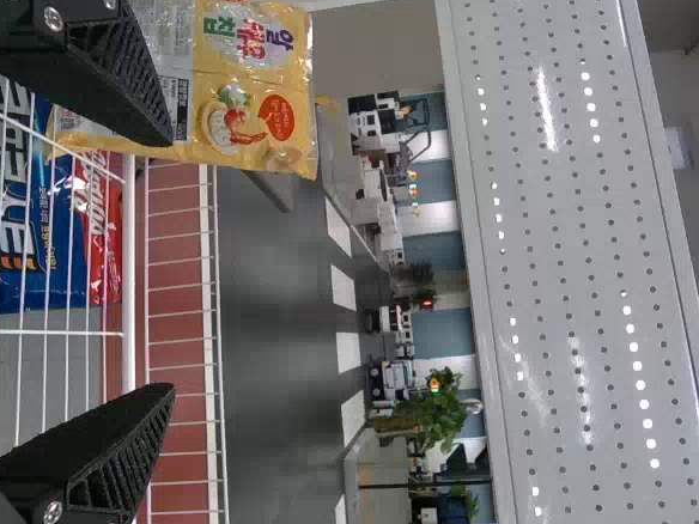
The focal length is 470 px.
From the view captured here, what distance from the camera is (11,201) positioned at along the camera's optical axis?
16.32 inches

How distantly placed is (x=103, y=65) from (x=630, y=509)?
18.55 inches

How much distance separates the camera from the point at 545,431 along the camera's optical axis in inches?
15.83

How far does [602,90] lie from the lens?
17.37 inches

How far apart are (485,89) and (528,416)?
1.022ft

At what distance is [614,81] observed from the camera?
1.446 ft

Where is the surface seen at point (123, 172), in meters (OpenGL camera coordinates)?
(-0.240, 0.095, -0.505)

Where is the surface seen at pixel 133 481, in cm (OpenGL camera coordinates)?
(-5.4, -5.5, -11.8)

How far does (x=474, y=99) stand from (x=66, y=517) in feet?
1.499

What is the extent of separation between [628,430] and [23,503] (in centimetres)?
43.7

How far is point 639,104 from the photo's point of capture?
0.434m

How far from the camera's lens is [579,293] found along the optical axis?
16.37 inches

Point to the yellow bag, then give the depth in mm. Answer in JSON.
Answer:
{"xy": [242, 86], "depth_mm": 450}

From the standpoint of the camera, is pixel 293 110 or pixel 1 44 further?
pixel 293 110

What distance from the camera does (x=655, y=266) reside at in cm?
40.9

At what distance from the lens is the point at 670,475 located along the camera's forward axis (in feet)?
1.253
